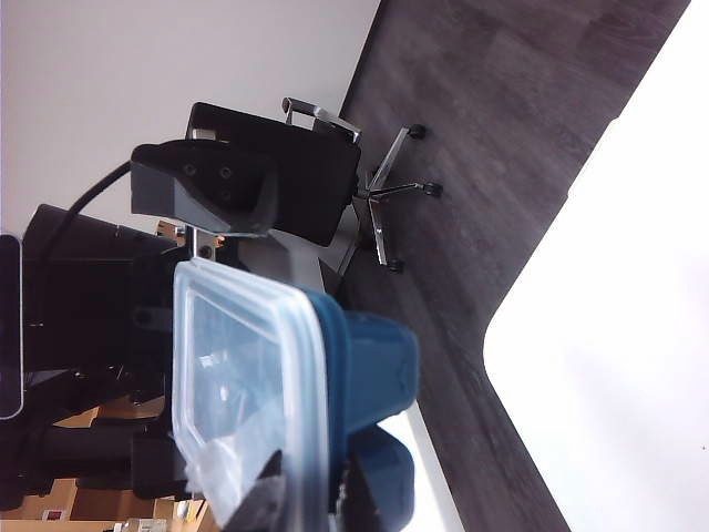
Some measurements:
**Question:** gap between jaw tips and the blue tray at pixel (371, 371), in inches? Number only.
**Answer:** 1.2

